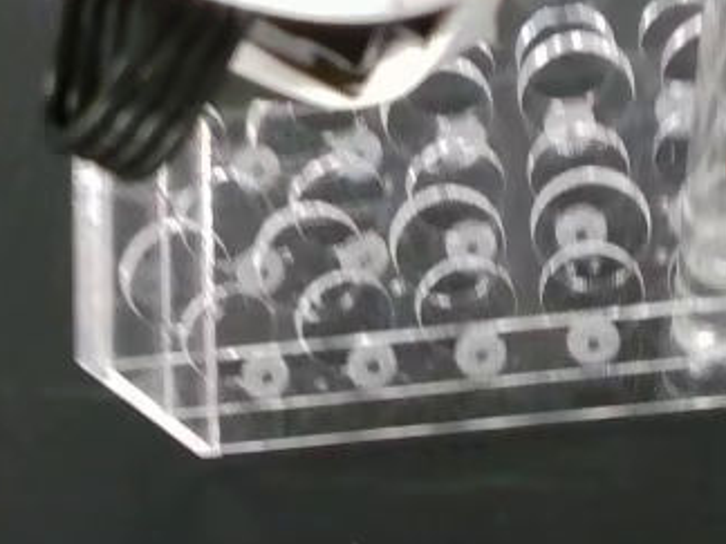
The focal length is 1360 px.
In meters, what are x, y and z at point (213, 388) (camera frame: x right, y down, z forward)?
(-0.033, 0.026, 0.301)

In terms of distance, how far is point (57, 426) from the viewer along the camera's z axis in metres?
0.31

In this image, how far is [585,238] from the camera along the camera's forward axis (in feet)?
0.98

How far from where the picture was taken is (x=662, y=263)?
294 millimetres

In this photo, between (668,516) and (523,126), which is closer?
(668,516)

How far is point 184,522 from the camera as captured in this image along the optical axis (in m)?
0.30

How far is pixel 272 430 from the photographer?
0.30 metres

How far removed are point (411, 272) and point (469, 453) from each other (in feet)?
0.14

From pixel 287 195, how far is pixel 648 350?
0.09 meters

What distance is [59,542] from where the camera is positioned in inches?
11.77

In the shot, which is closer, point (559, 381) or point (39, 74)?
point (559, 381)

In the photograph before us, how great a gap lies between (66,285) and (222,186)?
1.73 inches

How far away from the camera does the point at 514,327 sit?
0.967 ft

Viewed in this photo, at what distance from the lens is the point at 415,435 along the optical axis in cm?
29.4

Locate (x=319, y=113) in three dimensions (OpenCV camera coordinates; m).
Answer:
(-0.010, -0.036, 0.315)

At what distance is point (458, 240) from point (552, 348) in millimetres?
32

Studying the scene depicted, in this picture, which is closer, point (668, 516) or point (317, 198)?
point (668, 516)

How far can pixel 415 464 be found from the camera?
29.2 cm

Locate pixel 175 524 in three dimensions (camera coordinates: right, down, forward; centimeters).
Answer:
(-4.1, 5.6, 29.6)
